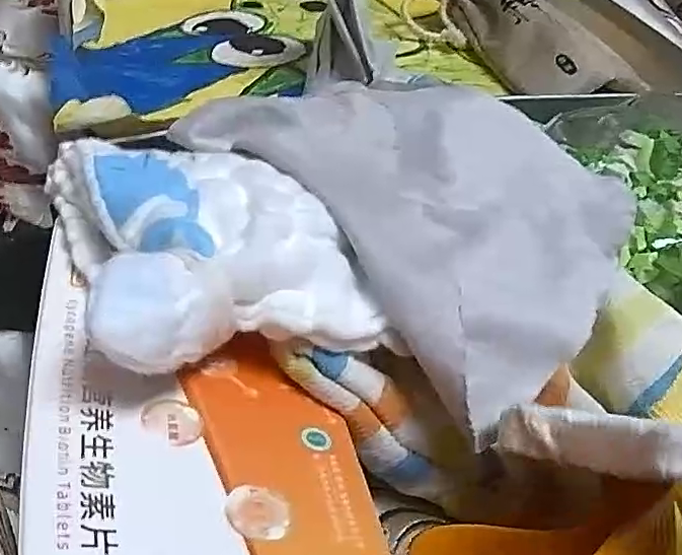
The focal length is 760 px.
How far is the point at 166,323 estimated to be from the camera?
155 mm

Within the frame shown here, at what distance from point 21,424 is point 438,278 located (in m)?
0.119

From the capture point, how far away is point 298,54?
435mm

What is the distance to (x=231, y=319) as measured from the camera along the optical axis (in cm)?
17.2

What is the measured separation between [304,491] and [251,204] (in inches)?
2.84

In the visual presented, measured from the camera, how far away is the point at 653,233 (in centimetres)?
27.9

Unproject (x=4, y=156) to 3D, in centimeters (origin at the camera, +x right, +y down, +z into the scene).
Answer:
(-15.5, -6.1, 32.2)

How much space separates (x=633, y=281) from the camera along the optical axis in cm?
24.3

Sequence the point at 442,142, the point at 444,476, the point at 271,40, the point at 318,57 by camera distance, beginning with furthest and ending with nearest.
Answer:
the point at 271,40, the point at 318,57, the point at 442,142, the point at 444,476

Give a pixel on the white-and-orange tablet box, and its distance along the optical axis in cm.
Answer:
(202, 465), 15.5 cm

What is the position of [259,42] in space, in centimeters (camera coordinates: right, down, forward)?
(-5.3, -14.2, 44.2)

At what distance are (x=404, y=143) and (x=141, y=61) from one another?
226 millimetres

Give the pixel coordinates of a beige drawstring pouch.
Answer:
(536, 27)

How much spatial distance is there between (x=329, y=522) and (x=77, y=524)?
0.174ft

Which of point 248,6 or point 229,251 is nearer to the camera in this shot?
point 229,251

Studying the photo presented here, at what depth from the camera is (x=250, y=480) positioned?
0.157 metres

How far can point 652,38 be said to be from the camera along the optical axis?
1.516 ft

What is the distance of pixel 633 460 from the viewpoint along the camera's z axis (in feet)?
0.442

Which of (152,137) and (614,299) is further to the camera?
(152,137)
